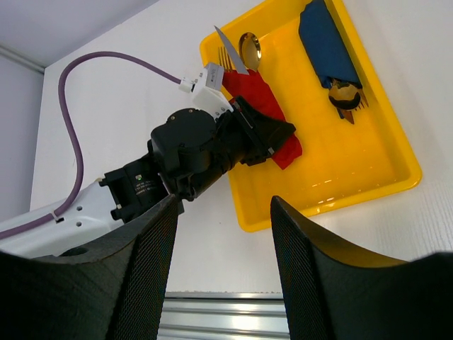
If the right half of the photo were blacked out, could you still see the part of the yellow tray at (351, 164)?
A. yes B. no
B
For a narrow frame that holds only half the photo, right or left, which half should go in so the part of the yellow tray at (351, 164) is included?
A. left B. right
B
